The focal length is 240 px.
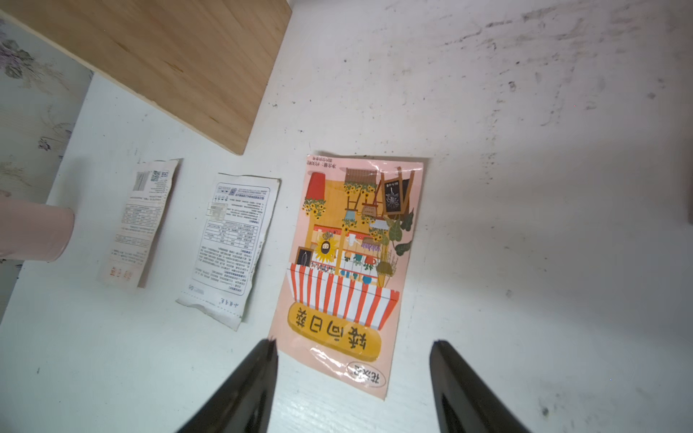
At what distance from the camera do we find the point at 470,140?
196mm

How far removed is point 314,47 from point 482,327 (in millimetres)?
314

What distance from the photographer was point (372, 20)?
0.871ft

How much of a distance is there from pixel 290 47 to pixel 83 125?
51.9cm

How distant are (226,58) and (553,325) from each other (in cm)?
35.2

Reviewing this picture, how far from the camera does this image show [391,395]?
0.579 ft

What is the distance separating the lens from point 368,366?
187 millimetres

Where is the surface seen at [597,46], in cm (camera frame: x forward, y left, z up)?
(17.7, -18.2, 11.5)

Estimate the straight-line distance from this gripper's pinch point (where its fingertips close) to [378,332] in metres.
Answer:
0.103

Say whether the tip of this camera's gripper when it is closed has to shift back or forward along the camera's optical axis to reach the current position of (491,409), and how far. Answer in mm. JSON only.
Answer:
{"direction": "back", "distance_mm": 32}

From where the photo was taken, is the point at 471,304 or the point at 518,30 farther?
the point at 518,30

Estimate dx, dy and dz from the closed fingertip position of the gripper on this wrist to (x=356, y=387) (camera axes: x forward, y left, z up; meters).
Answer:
(0.091, -0.005, -0.073)

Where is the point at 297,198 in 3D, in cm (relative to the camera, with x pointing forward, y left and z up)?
(25.1, 5.2, 1.6)

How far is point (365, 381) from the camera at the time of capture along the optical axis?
7.27 inches

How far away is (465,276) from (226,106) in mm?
281

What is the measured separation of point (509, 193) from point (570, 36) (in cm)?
12.5

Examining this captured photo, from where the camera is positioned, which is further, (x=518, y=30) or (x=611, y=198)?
(x=518, y=30)

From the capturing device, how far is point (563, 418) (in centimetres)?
14.0

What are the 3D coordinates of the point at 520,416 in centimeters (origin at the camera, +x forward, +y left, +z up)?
(14.7, -10.4, -11.4)

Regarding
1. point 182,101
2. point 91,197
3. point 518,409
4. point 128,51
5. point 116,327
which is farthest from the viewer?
point 91,197

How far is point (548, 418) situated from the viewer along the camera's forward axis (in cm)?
14.2

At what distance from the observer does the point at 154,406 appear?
10.23 inches

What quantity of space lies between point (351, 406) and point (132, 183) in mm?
428

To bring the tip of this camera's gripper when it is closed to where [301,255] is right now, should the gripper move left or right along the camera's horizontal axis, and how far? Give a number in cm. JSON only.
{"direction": "left", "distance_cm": 4.5}

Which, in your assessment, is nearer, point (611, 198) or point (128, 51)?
point (611, 198)

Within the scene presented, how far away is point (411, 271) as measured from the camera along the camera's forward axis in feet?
0.627

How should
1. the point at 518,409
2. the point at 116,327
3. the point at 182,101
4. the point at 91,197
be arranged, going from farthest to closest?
the point at 91,197
the point at 116,327
the point at 182,101
the point at 518,409
